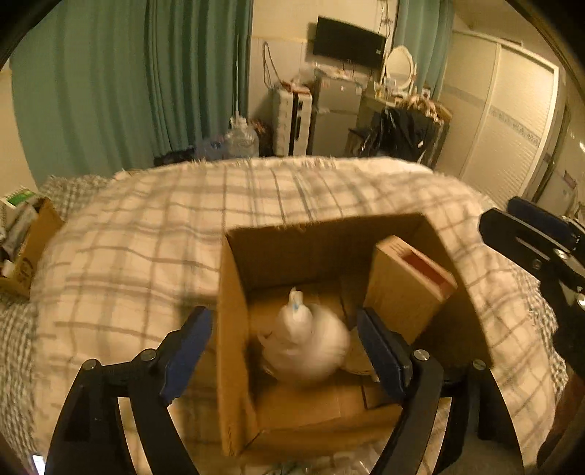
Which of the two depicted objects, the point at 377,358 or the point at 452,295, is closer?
the point at 377,358

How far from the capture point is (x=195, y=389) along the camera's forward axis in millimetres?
171

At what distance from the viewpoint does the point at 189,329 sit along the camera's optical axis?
0.296 ft

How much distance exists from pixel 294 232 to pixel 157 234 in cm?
19.4

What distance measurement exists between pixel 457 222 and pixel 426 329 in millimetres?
203

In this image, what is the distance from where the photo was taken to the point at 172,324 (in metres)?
0.206

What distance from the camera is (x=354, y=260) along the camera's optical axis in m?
0.256

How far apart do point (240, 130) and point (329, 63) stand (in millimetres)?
1175

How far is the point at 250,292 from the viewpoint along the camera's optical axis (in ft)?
0.885

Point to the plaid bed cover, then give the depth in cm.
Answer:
(146, 238), 26.1 cm

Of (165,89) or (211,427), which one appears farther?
(165,89)

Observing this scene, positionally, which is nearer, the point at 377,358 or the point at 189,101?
the point at 377,358

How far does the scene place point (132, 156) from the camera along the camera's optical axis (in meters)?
1.272

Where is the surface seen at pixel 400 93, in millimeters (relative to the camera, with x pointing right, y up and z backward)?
(1187, 1595, -1644)

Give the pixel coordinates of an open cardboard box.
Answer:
[234, 292]

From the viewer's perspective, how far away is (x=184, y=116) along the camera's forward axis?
1712 mm

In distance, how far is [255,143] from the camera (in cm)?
150.3

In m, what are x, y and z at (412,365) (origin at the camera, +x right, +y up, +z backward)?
(0.050, -0.045, -0.068)

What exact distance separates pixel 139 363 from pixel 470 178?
277.8cm
